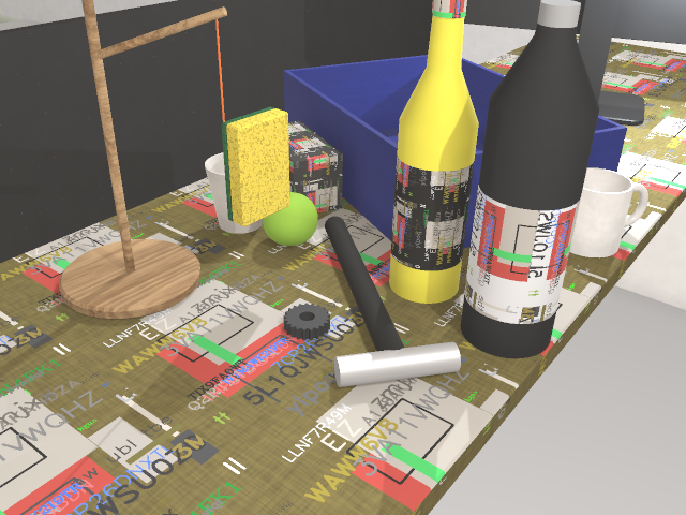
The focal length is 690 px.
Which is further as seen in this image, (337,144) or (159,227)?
(337,144)

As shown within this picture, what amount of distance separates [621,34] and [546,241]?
0.818 m

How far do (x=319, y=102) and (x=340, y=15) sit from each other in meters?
0.789

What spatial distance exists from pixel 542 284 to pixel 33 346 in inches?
18.67

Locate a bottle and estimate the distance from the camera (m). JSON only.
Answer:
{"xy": [434, 168], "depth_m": 0.649}

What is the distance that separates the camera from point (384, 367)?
601 millimetres

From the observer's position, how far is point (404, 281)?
723 mm

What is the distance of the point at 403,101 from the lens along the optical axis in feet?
3.813

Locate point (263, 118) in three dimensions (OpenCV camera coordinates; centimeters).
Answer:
(-7.5, -13.0, 64.7)

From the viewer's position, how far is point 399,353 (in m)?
0.609

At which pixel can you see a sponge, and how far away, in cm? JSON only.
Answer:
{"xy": [256, 164], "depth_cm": 65.7}

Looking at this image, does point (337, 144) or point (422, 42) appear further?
point (422, 42)

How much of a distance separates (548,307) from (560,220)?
91 millimetres

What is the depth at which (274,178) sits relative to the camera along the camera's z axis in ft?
2.242

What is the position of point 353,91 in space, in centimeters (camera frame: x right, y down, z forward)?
(1.6, -26.7, 111.2)

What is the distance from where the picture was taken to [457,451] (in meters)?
0.546

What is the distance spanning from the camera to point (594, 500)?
1363 millimetres

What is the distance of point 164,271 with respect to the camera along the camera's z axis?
0.743 meters

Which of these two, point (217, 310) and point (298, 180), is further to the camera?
point (298, 180)

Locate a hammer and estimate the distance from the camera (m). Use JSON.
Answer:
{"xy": [381, 328], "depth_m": 0.644}
